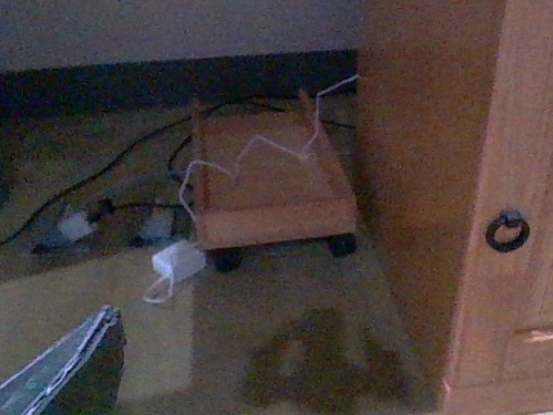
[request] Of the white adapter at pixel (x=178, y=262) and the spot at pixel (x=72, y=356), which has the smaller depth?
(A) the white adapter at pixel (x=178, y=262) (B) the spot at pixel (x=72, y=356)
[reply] B
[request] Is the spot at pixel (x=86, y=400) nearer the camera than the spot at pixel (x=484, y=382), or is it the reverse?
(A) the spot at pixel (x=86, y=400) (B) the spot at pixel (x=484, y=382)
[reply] A
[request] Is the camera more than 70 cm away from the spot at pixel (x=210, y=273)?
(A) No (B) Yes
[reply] B
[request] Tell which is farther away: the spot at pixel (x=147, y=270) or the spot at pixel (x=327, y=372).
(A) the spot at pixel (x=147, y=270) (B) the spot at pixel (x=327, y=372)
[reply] A
